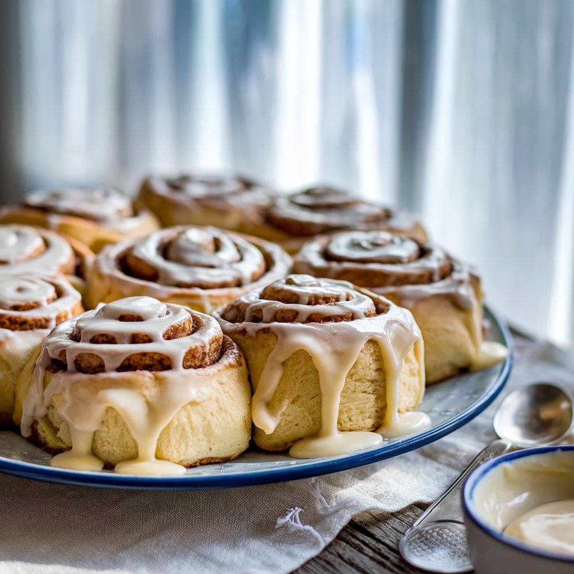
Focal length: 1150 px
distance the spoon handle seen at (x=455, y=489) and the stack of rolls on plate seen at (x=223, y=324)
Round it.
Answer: ~4 inches
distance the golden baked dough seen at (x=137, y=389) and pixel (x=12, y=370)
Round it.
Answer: ~3 inches
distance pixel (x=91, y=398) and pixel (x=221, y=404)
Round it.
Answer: ~2 inches
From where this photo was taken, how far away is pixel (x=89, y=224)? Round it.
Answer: ~25 inches
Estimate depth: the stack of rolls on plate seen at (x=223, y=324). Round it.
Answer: ~18 inches
